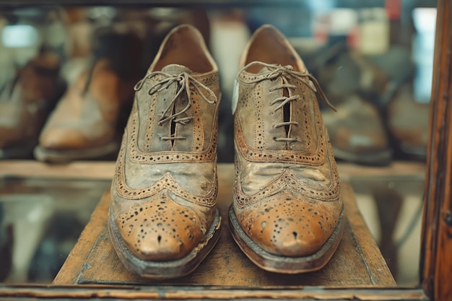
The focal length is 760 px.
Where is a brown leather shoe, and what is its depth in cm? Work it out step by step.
Pixel: (169, 164)
Edges: (156, 276), (186, 25)
Size in the image = sqrt((186 - 156)**2 + (276 - 25)**2) = 253 px
Actual size ~ 24.0 cm
Depth = focal length * actual size / size in the image = 760 * 24.0 / 253 = 72.1 cm
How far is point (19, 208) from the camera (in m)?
0.816
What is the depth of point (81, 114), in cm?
95.8
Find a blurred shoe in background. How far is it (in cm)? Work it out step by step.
Pixel: (95, 100)
Edges: (62, 161), (133, 29)
Size in the image = sqrt((133 - 62)**2 + (161 - 29)**2) = 150 px
Actual size ~ 19.0 cm
Depth = focal length * actual size / size in the image = 760 * 19.0 / 150 = 96.3 cm
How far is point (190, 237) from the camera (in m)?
0.653
